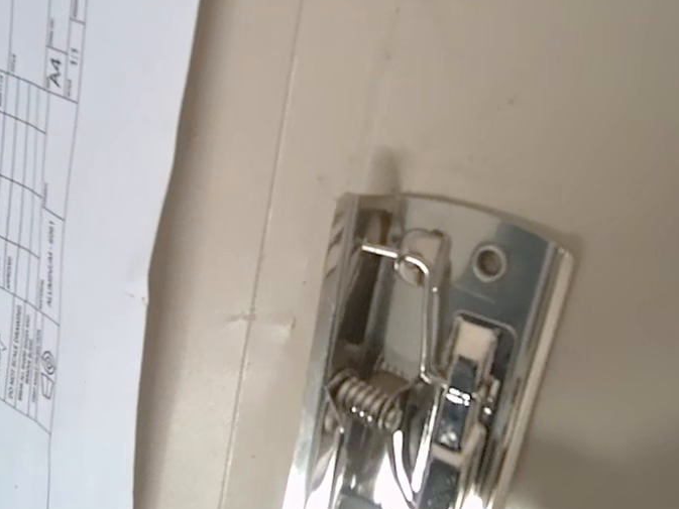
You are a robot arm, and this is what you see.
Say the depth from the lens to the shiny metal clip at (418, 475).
11.9 cm

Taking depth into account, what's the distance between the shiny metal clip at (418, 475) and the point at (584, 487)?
2.8 cm

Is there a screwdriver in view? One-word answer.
No

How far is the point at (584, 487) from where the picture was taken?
11.1 cm

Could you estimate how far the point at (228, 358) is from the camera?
14.2 cm

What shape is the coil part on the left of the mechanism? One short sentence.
It's a helix, like a small coiled spring.

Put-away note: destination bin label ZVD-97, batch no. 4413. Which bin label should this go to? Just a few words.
Bin ZVD-97

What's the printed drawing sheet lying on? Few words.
On the beige surface

